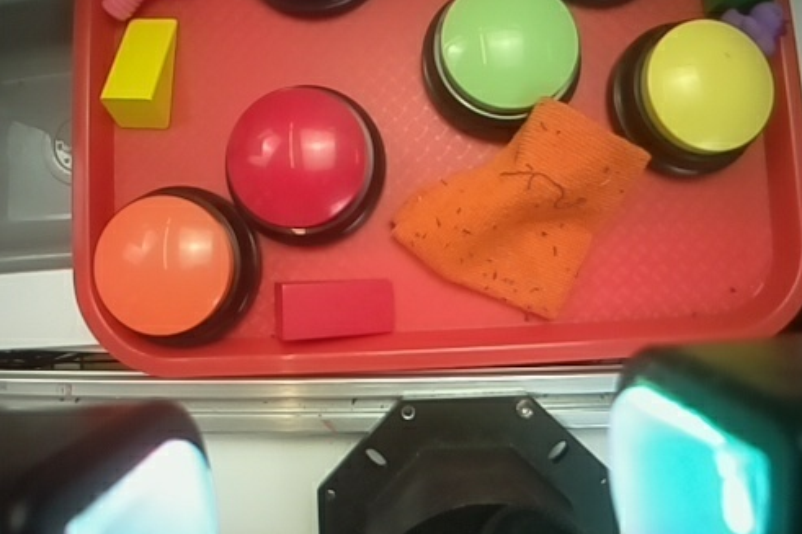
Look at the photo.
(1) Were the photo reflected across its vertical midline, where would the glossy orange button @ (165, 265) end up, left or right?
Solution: right
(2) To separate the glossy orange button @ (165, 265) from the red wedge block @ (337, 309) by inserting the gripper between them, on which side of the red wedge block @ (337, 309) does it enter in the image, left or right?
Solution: left
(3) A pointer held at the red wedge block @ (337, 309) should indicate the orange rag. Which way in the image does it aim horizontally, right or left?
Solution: right
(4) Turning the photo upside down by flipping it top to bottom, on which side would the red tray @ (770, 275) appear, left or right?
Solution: right
